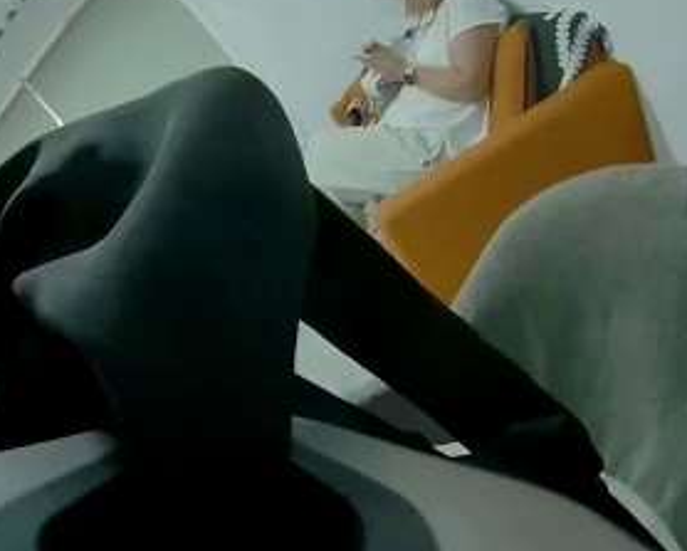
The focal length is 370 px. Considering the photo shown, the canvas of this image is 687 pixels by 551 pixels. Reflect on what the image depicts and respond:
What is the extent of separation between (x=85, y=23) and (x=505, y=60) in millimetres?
3259

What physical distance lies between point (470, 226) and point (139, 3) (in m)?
3.104

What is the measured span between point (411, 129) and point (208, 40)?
2334mm

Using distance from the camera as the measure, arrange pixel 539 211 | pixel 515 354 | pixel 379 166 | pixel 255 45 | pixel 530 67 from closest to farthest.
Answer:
pixel 539 211 < pixel 515 354 < pixel 530 67 < pixel 379 166 < pixel 255 45

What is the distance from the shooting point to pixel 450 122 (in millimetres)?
1091

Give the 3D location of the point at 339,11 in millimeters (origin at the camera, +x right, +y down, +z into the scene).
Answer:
(80, -1812, 2299)

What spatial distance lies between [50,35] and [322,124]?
251.9 centimetres

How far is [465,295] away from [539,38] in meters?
0.897

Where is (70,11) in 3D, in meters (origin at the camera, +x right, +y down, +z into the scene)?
(-2.109, -2.210, 2.070)

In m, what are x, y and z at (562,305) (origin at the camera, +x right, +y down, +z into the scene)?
(0.162, 0.024, 0.281)

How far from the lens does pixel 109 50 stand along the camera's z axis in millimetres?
2409

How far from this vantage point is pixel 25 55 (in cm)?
216.8

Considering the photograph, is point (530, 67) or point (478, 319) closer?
point (478, 319)

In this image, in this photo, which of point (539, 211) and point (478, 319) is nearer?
point (539, 211)

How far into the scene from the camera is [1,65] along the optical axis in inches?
84.06

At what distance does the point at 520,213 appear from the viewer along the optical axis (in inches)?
11.09

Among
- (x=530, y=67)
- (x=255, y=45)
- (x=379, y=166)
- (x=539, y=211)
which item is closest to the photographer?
(x=539, y=211)

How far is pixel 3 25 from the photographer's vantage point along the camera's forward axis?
1.911 meters

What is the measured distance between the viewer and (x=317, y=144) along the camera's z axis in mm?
1328

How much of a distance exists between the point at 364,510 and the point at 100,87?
3.665 meters

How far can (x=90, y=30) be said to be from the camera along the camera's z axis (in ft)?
7.464

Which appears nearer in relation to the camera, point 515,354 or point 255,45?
point 515,354

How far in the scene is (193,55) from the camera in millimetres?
2565
